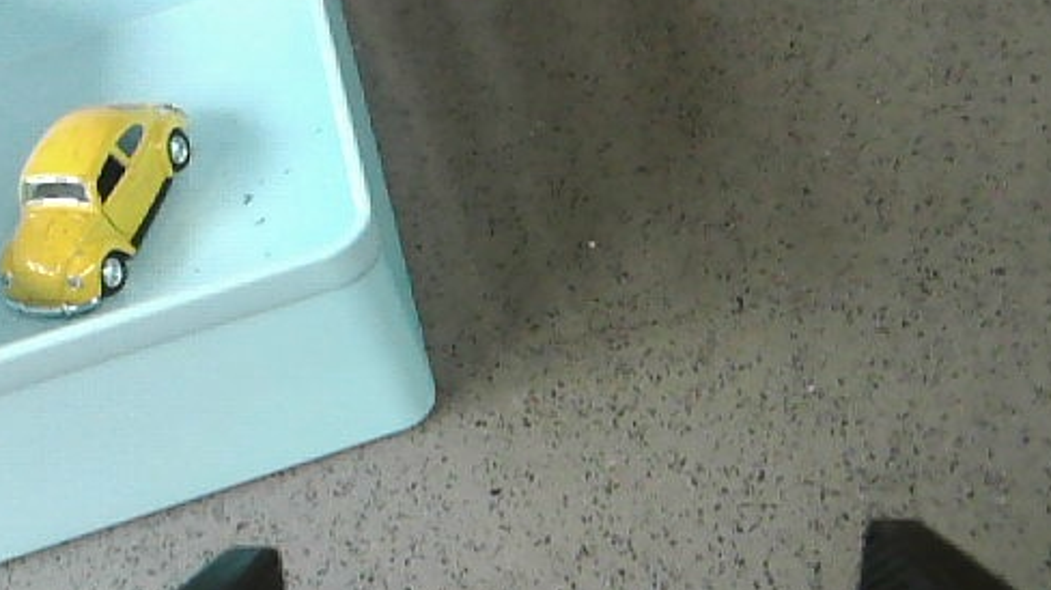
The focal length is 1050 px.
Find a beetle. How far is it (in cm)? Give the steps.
Position in the image: (95, 209)
Edge pixels: (26, 312), (136, 107)
Apparent span = sqrt((136 - 26)^2 + (312 - 107)^2) = 233 px
Physical span: about 9.4 cm
Distance = focal length * physical span / apparent span = 1050 * 9.4 / 233 = 42.4 cm
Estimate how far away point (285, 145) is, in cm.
46.3
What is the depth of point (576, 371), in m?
0.370
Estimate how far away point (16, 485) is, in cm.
32.0
